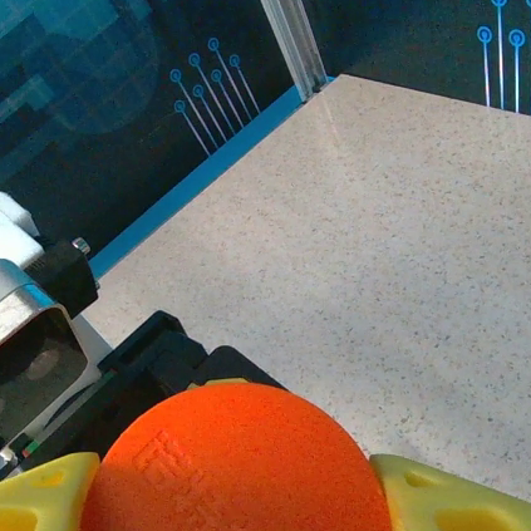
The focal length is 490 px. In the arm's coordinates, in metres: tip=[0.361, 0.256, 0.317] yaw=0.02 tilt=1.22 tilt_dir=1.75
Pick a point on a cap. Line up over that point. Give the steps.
Cap: at (235, 498)
Spot straight below the gripper: (237, 485)
Offset right in the picture ≈ 0.007 m
Offset up in the picture ≈ -0.009 m
Picture right, in the arm's axes = (cos(yaw), sin(yaw)) = (cos(0.02), sin(0.02)) = (1.000, 0.020)
Picture up, in the arm's axes = (-sin(yaw), cos(yaw)) = (-0.020, 1.000)
Move = offset right × picture right + offset up × picture up = 0.007 × (1.000, 0.020) + (-0.009) × (-0.020, 1.000) = (0.007, -0.009) m
New position = tip + move = (0.361, 0.256) + (0.007, -0.009) = (0.368, 0.247) m
Length of the move = √(0.007² + (-0.009)²) = 0.011 m
Lined up to begin with (within 0.02 m)? 0.011 < 0.02, so yes
